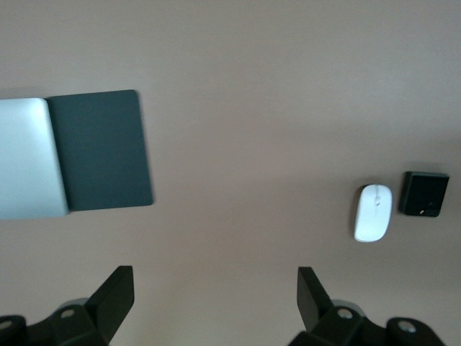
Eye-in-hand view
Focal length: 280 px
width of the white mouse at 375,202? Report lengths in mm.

Approximately 61 millimeters

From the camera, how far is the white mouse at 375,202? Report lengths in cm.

Approximately 50.8 centimeters

